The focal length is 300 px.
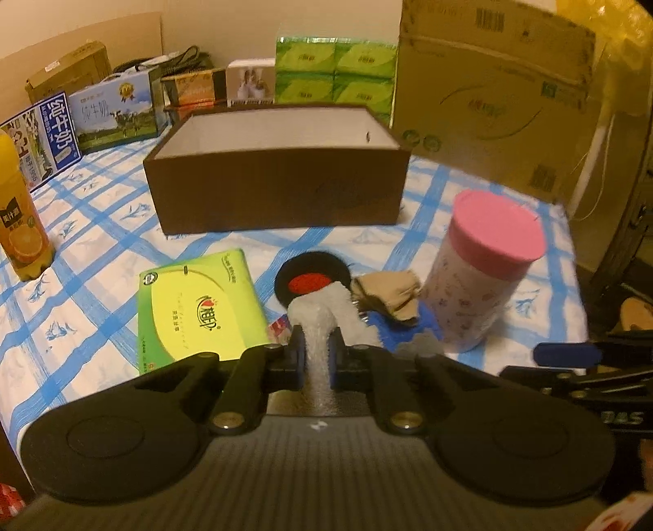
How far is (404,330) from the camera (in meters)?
0.254

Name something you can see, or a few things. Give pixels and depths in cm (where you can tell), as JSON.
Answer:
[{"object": "light grey fleecy cloth", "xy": [316, 315]}, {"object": "pink-lidded Hello Kitty cup", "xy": [482, 282], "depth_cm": 21.7}, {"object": "orange juice bottle", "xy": [21, 229]}, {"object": "green tissue pack", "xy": [196, 311], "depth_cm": 20.5}, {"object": "beige sock", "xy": [388, 294], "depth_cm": 25.5}, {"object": "open brown box", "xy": [278, 192], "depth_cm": 37.5}]

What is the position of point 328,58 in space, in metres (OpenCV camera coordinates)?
(0.022, -0.430, 0.553)

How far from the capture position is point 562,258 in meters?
0.381

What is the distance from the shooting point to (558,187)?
48.5 centimetres

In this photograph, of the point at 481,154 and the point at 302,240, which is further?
the point at 481,154

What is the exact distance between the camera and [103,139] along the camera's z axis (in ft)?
2.226

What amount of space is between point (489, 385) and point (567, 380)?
95mm

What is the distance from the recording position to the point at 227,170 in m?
0.346

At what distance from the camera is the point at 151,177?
33.7cm

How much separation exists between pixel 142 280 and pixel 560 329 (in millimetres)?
463

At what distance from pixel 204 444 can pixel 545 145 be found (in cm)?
67.5

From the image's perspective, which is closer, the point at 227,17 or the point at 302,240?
the point at 302,240

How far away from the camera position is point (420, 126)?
22.99 inches

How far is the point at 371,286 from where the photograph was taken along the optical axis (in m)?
0.265

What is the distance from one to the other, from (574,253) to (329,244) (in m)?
0.450

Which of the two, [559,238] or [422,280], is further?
[559,238]

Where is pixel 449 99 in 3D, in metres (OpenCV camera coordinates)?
(0.263, -0.320, 0.511)
